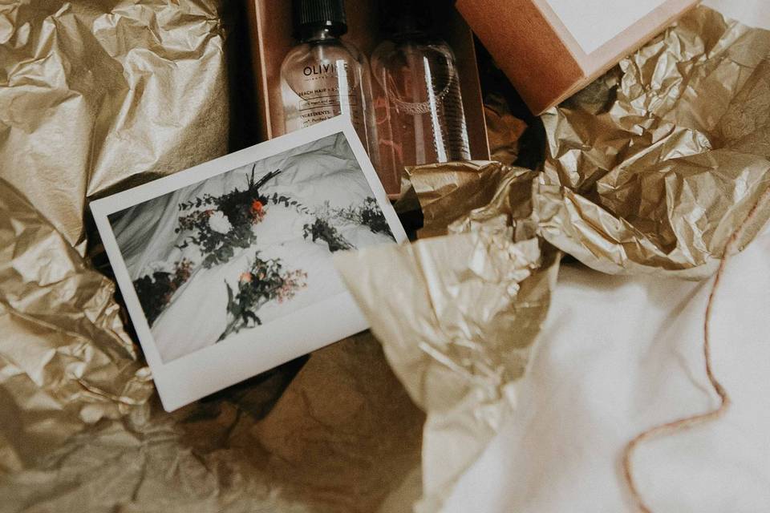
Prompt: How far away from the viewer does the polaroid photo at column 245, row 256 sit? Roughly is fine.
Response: 282 mm.

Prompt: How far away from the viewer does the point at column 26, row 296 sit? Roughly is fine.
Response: 259 mm.

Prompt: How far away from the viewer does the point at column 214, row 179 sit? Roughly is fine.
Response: 295 mm.

